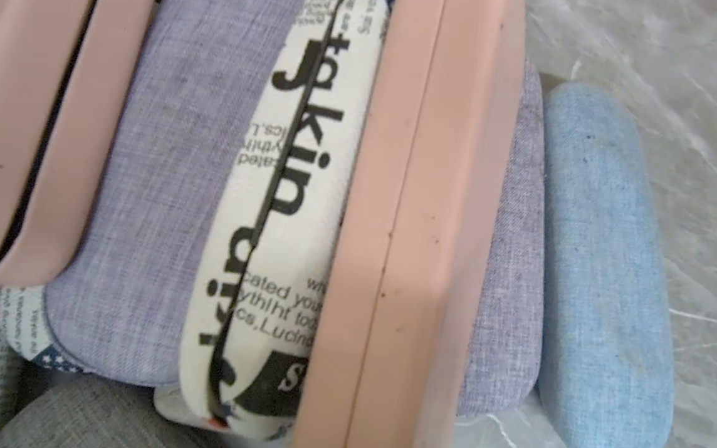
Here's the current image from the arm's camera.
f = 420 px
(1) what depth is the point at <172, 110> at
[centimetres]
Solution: Roughly 14.4 cm
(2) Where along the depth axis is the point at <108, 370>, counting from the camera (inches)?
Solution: Roughly 5.2 in
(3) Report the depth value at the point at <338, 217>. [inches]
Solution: Roughly 4.0 in
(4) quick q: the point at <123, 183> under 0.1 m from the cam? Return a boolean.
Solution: False
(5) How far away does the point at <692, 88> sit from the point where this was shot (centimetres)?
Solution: Roughly 23.4 cm
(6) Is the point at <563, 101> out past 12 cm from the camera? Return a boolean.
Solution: True
